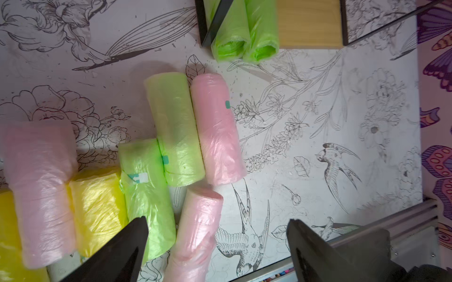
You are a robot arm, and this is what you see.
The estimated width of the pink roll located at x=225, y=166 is 0.051 meters.
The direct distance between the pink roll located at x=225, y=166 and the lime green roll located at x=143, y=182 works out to 0.099 meters.
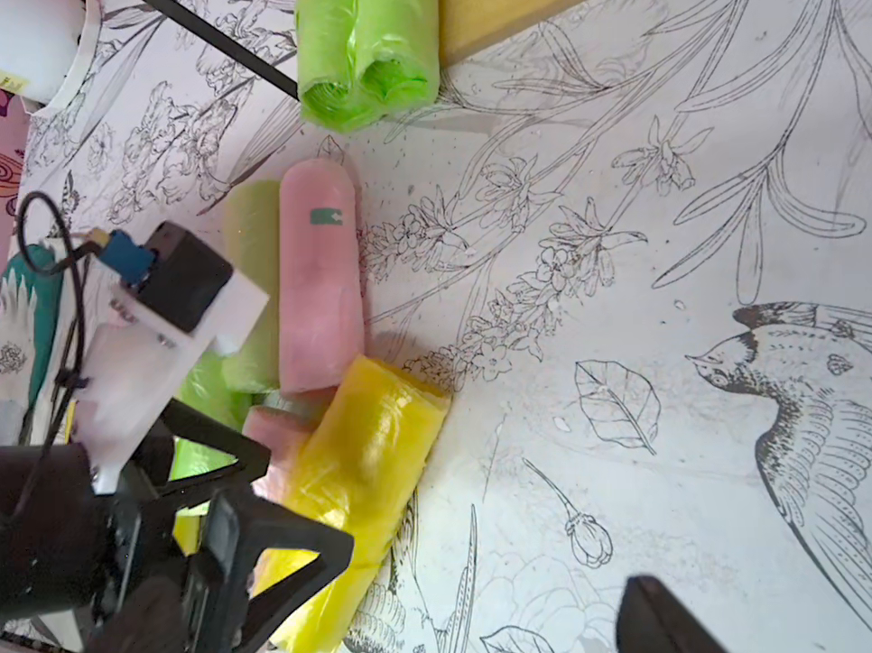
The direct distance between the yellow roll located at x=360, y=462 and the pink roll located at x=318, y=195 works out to 0.154 meters.
